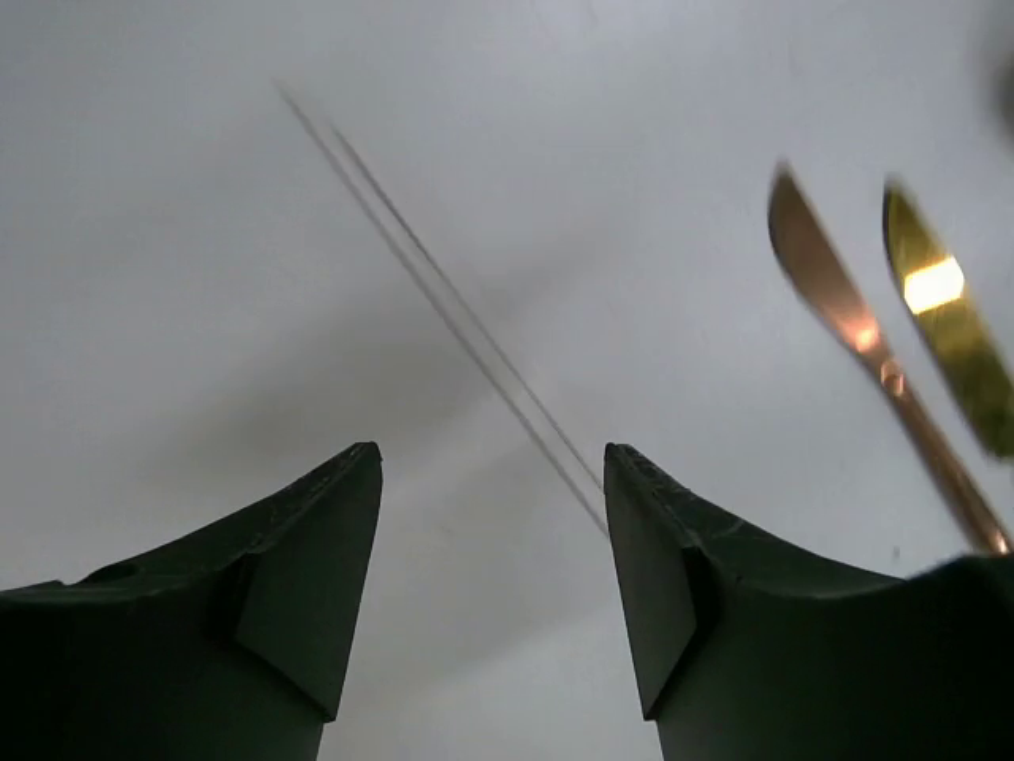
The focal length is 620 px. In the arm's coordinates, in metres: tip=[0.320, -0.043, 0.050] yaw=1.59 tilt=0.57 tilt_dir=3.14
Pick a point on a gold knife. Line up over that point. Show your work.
Gold knife: at (927, 270)
Spot straight below the gripper: (490, 392)
Error right in the picture: about 0.133 m
Error up in the picture: about 0.036 m
Picture right, in the arm's axes = (cos(yaw), sin(yaw)) = (cos(1.59), sin(1.59)) = (-0.019, 1.000)
Picture up, in the arm's axes = (-sin(yaw), cos(yaw)) = (-1.000, -0.019)
Move = error right * picture right + error up * picture up = 0.133 * (-0.019, 1.000) + 0.036 * (-1.000, -0.019) = (-0.039, 0.132) m
Target = tip + move = (0.320, -0.043) + (-0.039, 0.132) = (0.281, 0.089) m
Distance to move = sqrt((-0.039)^2 + 0.132^2) = 0.138 m
Lined up before moving (within 0.02 m)? 0.138 >= 0.02, so no
